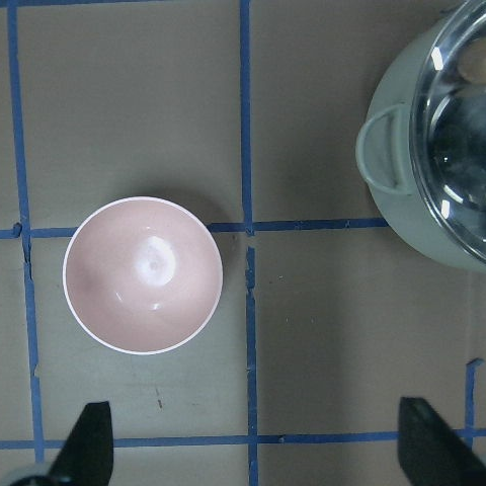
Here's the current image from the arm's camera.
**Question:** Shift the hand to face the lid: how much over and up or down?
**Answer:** right: 23.3 centimetres / up: 16.0 centimetres

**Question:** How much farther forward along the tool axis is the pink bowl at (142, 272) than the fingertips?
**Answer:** 33.9 centimetres

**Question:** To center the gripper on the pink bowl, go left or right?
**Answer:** left

